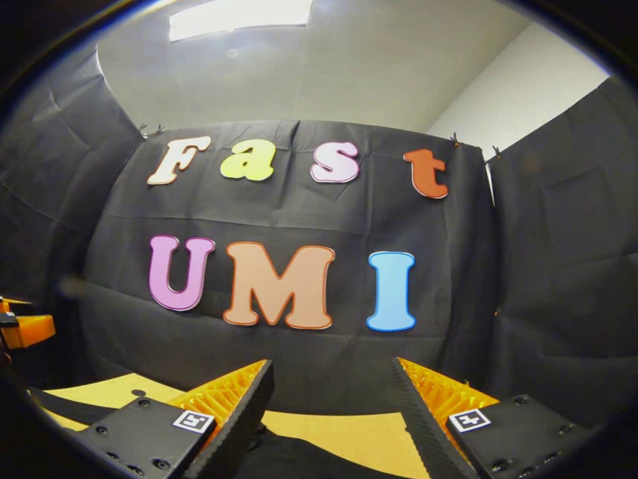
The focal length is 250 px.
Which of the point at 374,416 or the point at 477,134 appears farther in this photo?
the point at 477,134

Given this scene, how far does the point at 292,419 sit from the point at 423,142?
1.385 metres

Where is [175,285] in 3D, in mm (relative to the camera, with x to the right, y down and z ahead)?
(-510, 165, 745)

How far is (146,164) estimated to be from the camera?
35.64 inches

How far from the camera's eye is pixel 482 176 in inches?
38.18

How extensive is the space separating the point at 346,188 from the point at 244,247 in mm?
436

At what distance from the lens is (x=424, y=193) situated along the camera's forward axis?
88.9cm

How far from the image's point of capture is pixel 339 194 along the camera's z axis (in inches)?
34.56

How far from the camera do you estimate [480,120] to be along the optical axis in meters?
1.283

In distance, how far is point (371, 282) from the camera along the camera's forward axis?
2.467 feet

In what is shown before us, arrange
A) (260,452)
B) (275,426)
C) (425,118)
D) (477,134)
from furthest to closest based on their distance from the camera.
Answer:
(425,118)
(477,134)
(275,426)
(260,452)

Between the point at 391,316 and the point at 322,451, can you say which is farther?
the point at 391,316

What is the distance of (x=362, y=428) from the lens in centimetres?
51.8

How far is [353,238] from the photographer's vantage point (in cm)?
80.9

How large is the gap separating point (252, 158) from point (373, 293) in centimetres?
76.1

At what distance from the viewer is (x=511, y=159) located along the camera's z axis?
859mm

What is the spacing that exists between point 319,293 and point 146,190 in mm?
919

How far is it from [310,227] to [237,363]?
56.5 cm

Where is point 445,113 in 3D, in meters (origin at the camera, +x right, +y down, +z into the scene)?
(1.119, -1.371, 1.769)

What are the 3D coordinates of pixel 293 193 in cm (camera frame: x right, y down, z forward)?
(-9.2, -19.5, 88.7)

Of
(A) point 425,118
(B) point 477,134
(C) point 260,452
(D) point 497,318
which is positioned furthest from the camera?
(A) point 425,118

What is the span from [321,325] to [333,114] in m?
2.165

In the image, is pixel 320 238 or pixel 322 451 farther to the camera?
pixel 320 238
